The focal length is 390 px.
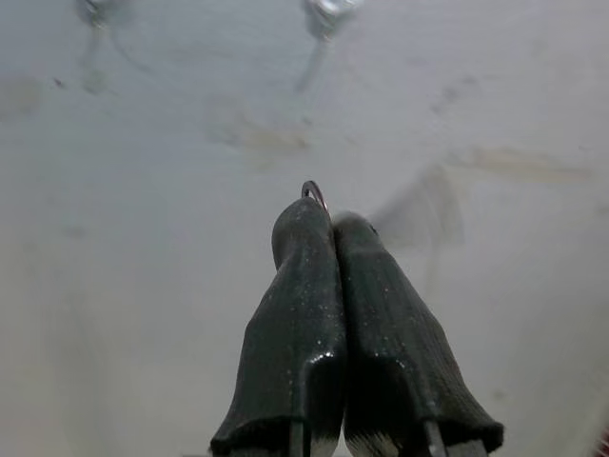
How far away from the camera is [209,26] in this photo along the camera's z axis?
1.340 feet

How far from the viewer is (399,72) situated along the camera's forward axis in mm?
411

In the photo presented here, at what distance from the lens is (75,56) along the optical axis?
0.432 meters

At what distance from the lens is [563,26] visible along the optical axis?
38.4 centimetres

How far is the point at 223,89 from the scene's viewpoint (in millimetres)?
433

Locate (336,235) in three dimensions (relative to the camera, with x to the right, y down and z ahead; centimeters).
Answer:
(0.7, 0.3, 8.8)

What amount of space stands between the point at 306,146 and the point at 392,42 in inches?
5.55

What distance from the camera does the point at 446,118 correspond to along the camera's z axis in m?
0.426

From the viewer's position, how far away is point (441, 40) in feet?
1.302

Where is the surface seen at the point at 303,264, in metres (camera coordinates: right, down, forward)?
(-0.001, 0.007, 0.069)

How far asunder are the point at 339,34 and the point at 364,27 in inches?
1.06

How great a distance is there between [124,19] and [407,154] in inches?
13.53

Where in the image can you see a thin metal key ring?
[312, 189]

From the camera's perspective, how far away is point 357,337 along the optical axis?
6.1 centimetres

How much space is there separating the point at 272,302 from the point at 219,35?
41.6 centimetres
